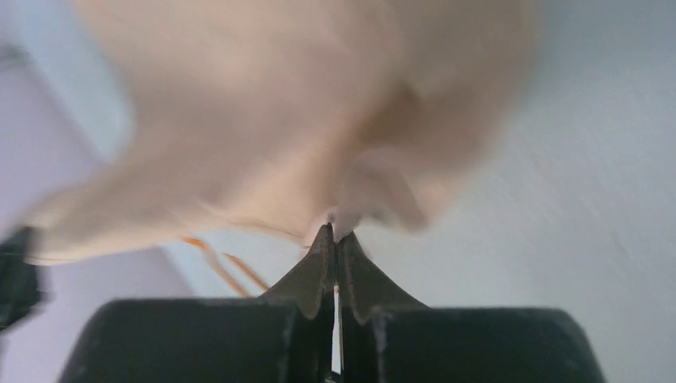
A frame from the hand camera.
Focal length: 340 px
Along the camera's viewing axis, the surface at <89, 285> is 0.740 m out.
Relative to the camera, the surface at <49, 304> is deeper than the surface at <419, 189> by 0.517 m.
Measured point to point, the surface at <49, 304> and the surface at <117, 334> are 0.907 m apart.
